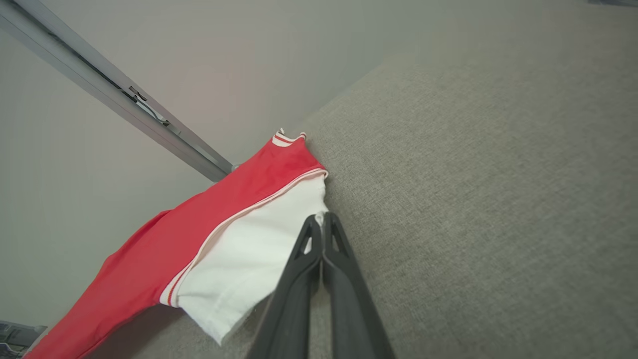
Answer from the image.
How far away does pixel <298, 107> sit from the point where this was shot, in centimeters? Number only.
56.6
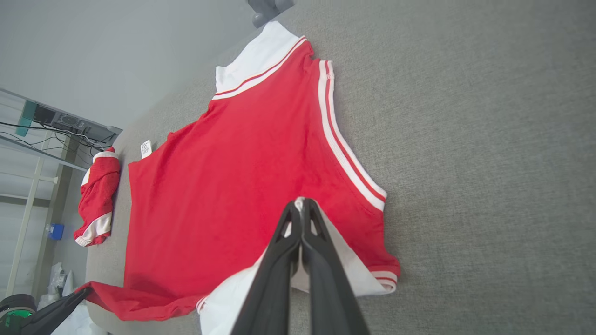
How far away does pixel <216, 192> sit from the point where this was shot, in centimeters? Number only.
28.0
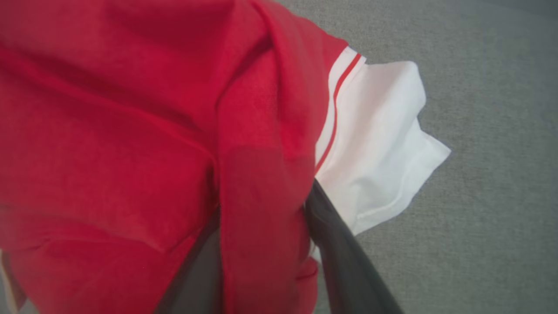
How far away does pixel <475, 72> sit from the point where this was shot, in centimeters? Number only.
18.9
